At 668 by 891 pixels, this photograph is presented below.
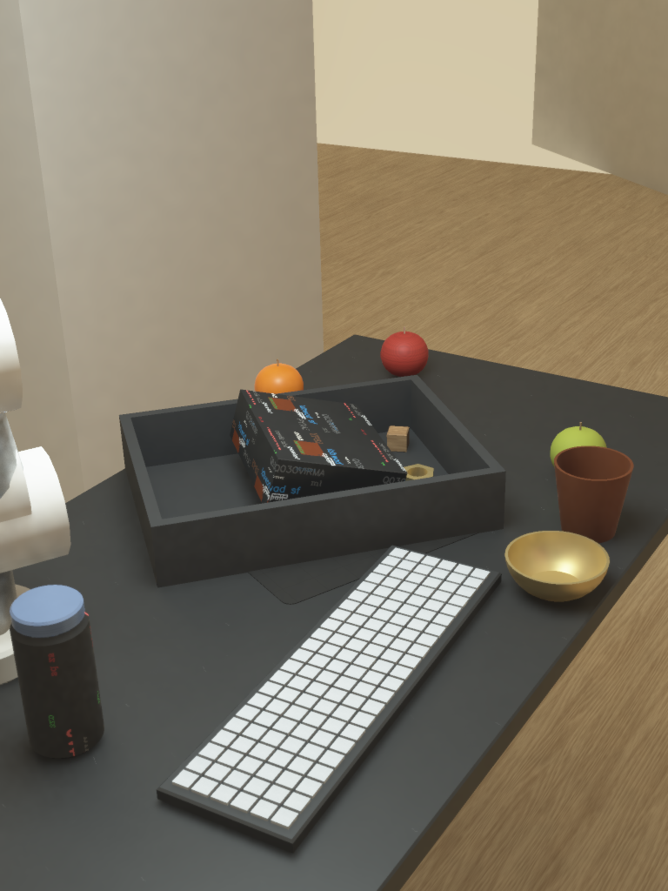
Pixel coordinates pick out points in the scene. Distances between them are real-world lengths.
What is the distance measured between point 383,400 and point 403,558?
349 mm

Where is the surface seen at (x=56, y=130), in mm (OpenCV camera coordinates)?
(-476, -539, 2008)

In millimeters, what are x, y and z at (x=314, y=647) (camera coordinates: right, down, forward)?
(-19, 194, 1123)

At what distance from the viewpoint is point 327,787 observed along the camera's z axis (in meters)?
0.954

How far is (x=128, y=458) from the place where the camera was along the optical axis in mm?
1427

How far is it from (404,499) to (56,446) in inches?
45.11

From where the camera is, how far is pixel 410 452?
60.21 inches

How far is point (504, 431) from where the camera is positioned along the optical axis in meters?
1.588

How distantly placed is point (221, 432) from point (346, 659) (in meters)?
0.496

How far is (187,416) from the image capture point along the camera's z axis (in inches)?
58.99

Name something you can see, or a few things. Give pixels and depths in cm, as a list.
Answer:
- jar (56,671): 97.0 cm
- bowl (557,564): 126.3 cm

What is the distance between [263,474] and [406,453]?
0.859 feet

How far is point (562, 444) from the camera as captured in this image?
1429mm

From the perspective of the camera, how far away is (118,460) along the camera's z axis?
91.95 inches

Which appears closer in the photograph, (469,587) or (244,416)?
(469,587)

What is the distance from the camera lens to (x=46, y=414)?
2244 mm

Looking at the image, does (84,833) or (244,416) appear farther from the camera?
(244,416)

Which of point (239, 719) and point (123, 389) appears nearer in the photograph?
point (239, 719)
